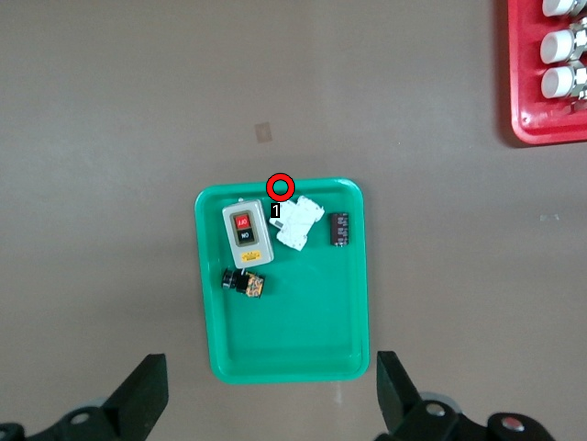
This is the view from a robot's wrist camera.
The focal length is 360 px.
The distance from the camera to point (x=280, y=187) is 55.7cm.
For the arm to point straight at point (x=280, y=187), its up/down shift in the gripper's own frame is 8.6cm up.
